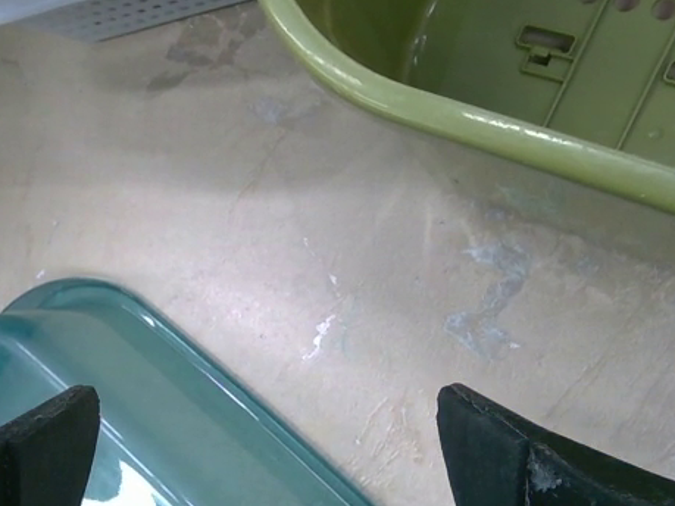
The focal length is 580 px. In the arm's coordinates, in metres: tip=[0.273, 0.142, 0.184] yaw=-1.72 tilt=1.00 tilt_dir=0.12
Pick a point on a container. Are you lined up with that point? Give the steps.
Container: at (587, 77)
Spot straight below the gripper: (395, 378)
Error right in the picture ≈ 0.094 m
Error up in the picture ≈ 0.135 m
Picture right, in the arm's axes = (cos(yaw), sin(yaw)) = (cos(-1.72), sin(-1.72)) = (-0.149, -0.989)
Picture up, in the arm's axes = (-sin(yaw), cos(yaw)) = (0.989, -0.149)
Move = error right × picture right + error up × picture up = 0.094 × (-0.149, -0.989) + 0.135 × (0.989, -0.149) = (0.120, -0.113) m
Target = tip + move = (0.273, 0.142) + (0.120, -0.113) = (0.393, 0.029) m
Distance to move = √(0.120² + (-0.113)²) = 0.165 m
Lined up (within 0.02 m)? 0.165 ≥ 0.02, so no
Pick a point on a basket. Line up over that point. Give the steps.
Basket: at (125, 11)
Spot straight below the gripper: (395, 378)
Error right in the picture ≈ -0.140 m
Error up in the picture ≈ 0.211 m
Picture right, in the arm's axes = (cos(yaw), sin(yaw)) = (cos(-1.72), sin(-1.72)) = (-0.149, -0.989)
Picture up, in the arm's axes = (-sin(yaw), cos(yaw)) = (0.989, -0.149)
Move = error right × picture right + error up × picture up = -0.140 × (-0.149, -0.989) + 0.211 × (0.989, -0.149) = (0.230, 0.107) m
Target = tip + move = (0.273, 0.142) + (0.230, 0.107) = (0.503, 0.249) m
Distance to move = √(0.230² + 0.107²) = 0.254 m
Already lined up (within 0.02 m)? 0.254 ≥ 0.02, so no
